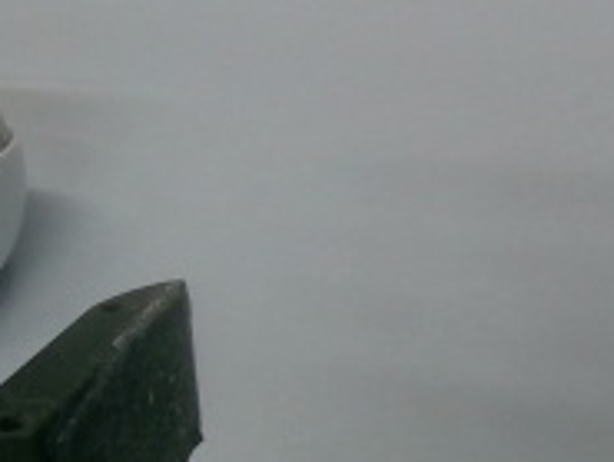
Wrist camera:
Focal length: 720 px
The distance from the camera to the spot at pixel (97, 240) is 8.6 inches.
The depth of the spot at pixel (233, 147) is 8.8 inches.
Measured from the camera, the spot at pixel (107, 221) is 8.8 inches away.
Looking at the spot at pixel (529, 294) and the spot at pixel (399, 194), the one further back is the spot at pixel (399, 194).
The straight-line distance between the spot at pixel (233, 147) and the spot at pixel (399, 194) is 2.3 inches.
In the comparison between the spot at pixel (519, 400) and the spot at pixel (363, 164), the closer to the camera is the spot at pixel (519, 400).
